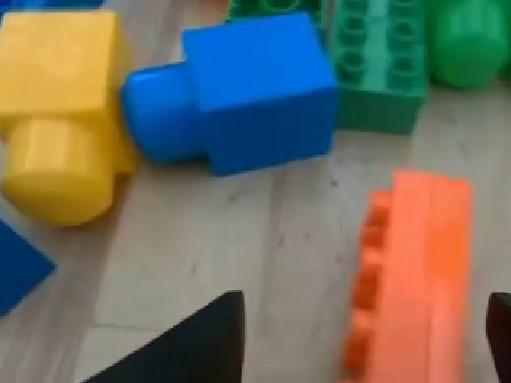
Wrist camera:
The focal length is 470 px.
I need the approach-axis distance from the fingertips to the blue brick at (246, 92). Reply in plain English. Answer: Projected onto the approach axis, the distance from the fingertips to the blue brick at (246, 92) comes to 3.6 cm.
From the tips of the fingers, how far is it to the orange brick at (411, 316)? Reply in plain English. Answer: The gap from the gripper tips to the orange brick at (411, 316) is around 0.9 cm.
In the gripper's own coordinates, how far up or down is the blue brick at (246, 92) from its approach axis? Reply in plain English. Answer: In the gripper's frame, the vertical correction needed to align with the blue brick at (246, 92) is 4.6 cm up.
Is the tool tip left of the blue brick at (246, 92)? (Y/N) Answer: N
